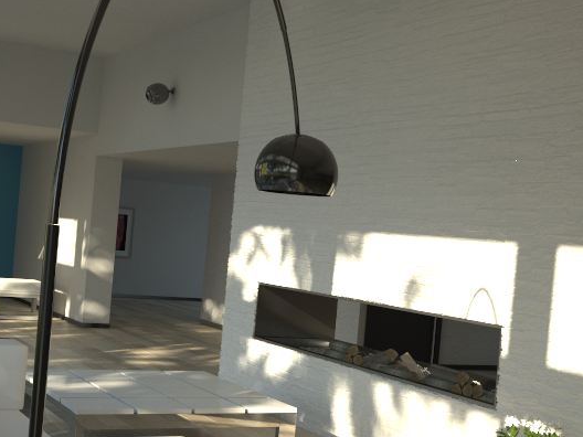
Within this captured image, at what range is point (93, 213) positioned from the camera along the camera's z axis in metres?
11.0

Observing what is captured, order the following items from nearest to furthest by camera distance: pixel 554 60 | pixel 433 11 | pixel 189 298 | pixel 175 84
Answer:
pixel 554 60 < pixel 433 11 < pixel 175 84 < pixel 189 298

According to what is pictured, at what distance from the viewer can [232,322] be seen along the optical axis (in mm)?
7289

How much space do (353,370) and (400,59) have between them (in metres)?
1.84

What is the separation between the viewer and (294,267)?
6.55 m

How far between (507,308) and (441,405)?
27.7 inches

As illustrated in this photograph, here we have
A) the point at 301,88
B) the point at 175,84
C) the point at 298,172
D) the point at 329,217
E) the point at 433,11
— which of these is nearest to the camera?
the point at 298,172

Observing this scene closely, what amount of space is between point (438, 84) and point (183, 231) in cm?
1143

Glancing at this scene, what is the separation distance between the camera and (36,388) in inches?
68.5

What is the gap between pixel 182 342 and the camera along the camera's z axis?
409 inches

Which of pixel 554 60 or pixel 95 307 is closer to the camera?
pixel 554 60

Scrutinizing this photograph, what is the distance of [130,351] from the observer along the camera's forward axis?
929cm

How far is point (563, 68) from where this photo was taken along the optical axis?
4554 mm

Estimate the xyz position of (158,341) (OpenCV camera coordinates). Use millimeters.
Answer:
(-1410, 1304, 10291)

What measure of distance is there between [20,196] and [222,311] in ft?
12.4

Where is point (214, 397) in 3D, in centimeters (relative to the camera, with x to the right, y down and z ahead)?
(-42, 99, 535)

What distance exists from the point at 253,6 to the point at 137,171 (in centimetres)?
655

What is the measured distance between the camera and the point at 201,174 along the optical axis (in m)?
13.1

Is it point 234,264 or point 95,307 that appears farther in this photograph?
point 95,307

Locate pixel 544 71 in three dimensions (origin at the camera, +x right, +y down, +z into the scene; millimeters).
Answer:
(1187, -690, 4661)

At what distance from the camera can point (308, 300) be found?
23.6ft

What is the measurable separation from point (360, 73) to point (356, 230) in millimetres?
965
